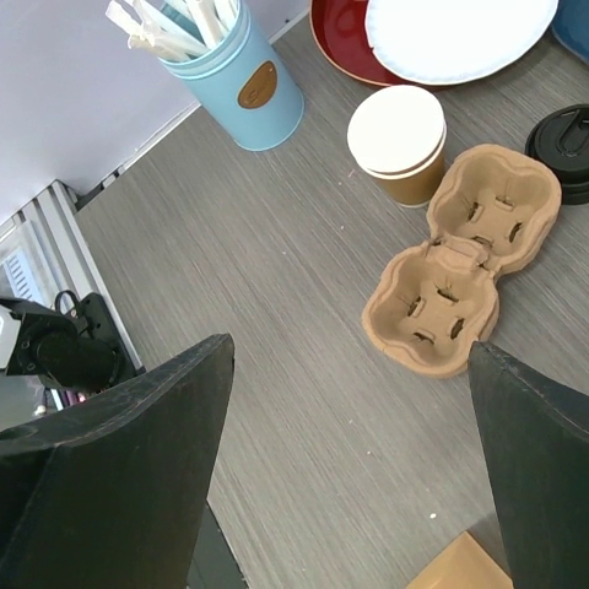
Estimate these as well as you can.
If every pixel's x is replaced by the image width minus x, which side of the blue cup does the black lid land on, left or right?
left

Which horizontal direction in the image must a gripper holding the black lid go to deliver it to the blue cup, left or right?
left

